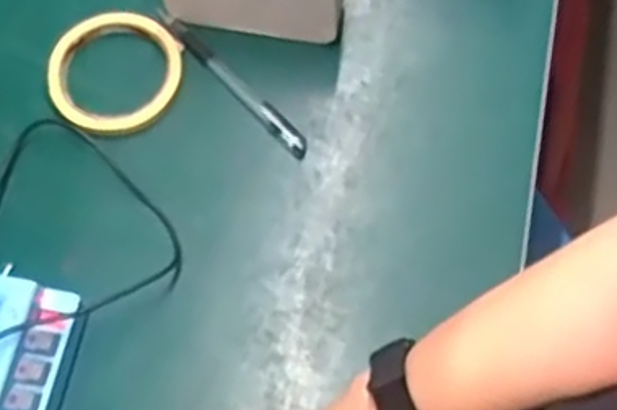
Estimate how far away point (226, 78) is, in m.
0.69
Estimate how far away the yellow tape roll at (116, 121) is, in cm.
69.0
